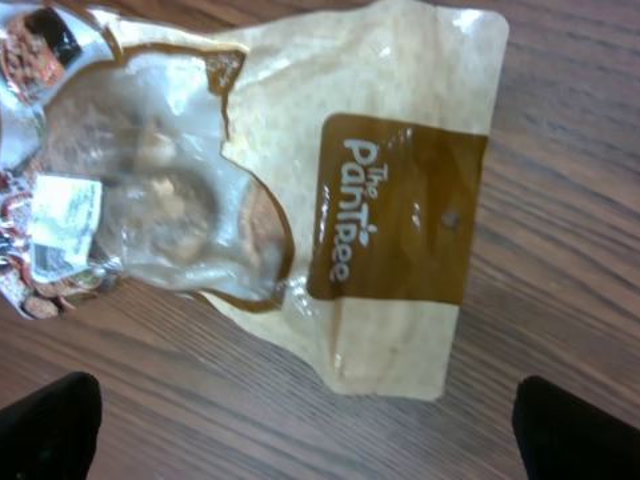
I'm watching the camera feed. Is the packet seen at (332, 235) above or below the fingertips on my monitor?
Above
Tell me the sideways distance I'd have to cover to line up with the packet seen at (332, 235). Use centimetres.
0.8 centimeters to the right
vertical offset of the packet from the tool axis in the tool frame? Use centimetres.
0.5 centimeters up
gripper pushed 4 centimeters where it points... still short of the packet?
Yes
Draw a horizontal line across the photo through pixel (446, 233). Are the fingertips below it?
Yes
